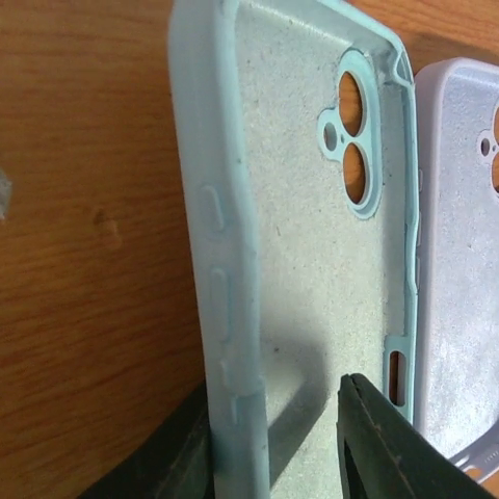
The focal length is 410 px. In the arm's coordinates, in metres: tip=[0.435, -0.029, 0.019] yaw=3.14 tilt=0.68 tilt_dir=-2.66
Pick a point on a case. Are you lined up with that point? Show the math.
Case: at (480, 234)
Going straight down, the gripper lands at: (283, 399)
Error right in the image ≈ 0.098 m
Error up in the image ≈ 0.032 m
Image right, in the arm's axes = (cos(yaw), sin(yaw)) = (cos(3.14), sin(3.14)) = (-1.000, 0.002)
Image up, in the arm's axes = (-sin(yaw), cos(yaw)) = (-0.002, -1.000)
Move = error right × image right + error up × image up = 0.098 × (-1.000, 0.002) + 0.032 × (-0.002, -1.000) = (-0.098, -0.032) m
Goal = tip + move = (0.435, -0.029) + (-0.098, -0.032) = (0.337, -0.061) m
Distance to move = √((-0.098)² + (-0.032)²) = 0.103 m
Lined up (within 0.02 m)? 0.103 ≥ 0.02, so no
